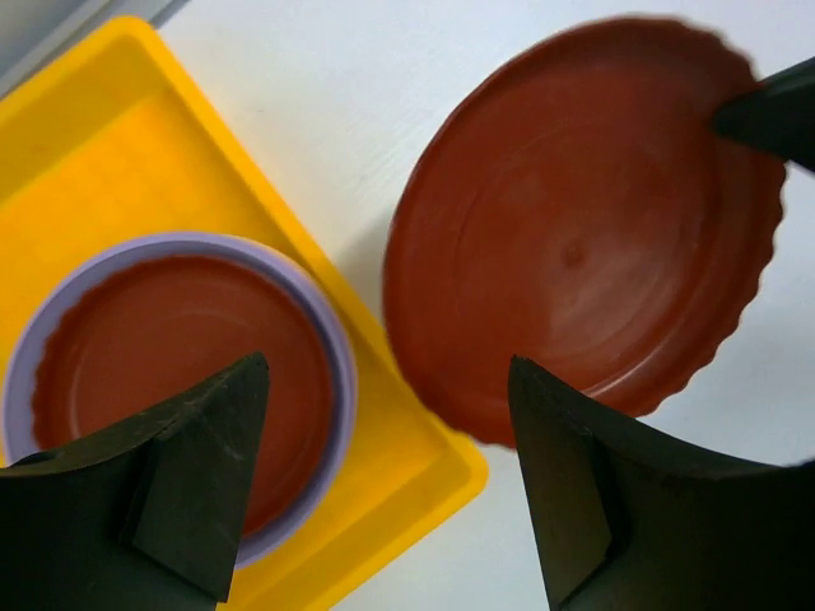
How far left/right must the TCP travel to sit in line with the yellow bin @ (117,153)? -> Best guess: 20.4 cm to the left.
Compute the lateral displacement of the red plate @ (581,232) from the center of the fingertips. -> It comes to 7.8 cm to the right.
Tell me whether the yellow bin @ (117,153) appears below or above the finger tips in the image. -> In the image, the yellow bin @ (117,153) is above the finger tips.
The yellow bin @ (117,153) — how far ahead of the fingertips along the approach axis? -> Approx. 23.3 cm.
